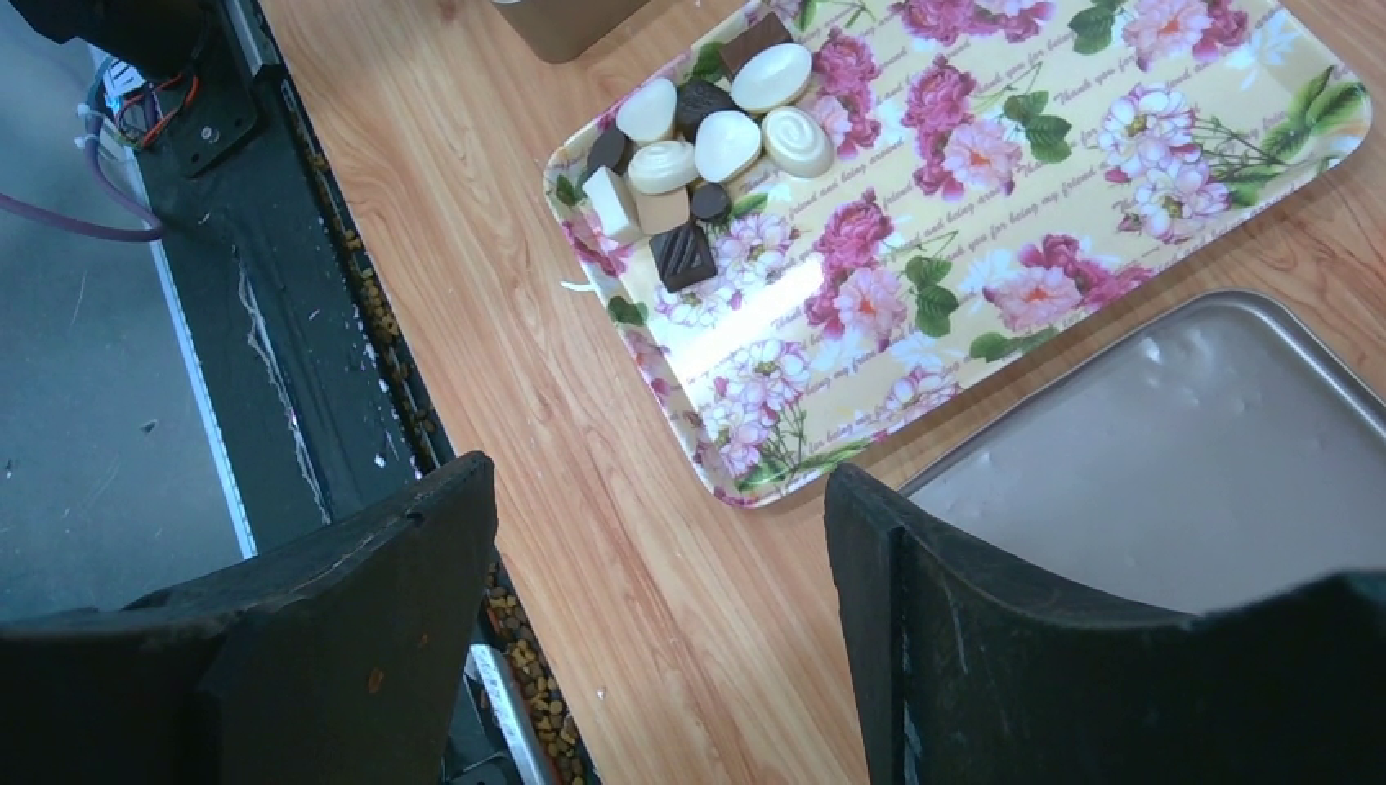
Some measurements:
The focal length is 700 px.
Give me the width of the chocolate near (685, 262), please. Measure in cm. About 3 cm.
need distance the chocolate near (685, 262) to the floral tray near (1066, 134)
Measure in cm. About 17 cm.
